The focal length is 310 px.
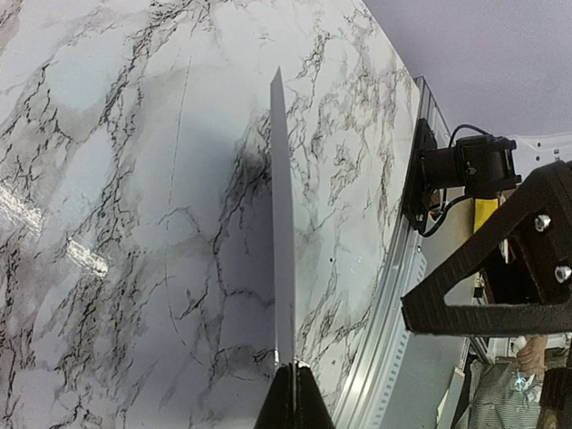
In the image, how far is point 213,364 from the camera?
188 millimetres

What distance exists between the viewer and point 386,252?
349 mm

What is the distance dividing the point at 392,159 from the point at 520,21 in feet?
1.177

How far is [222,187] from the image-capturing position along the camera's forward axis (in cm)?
20.6

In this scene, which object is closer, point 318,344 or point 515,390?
point 318,344

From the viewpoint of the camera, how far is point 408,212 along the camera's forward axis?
393 millimetres

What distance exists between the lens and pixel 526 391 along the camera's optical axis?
63.7cm

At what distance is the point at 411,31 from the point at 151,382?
1.956 ft

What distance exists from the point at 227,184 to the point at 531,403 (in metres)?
1.070

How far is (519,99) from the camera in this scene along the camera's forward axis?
0.453 meters

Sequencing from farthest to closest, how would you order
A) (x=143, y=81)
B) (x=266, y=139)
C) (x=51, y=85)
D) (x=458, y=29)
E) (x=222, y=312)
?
(x=458, y=29) > (x=266, y=139) > (x=222, y=312) > (x=143, y=81) > (x=51, y=85)

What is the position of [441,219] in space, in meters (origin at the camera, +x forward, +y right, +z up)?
(0.476, 0.265, -0.007)

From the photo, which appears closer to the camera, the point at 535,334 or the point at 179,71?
the point at 535,334

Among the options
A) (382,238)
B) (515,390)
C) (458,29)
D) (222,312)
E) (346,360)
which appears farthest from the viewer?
(515,390)

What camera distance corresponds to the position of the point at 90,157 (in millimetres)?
146

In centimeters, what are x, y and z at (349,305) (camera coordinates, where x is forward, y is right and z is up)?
(29.3, 6.3, -9.1)

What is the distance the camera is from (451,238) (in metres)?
0.542

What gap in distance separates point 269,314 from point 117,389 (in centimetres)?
12.3

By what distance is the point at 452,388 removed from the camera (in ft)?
1.834

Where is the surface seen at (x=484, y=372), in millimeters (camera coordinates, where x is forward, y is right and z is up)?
(793, 673, -533)

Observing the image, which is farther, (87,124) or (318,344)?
(318,344)

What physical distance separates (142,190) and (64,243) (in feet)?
0.184

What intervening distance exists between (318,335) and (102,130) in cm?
23.4
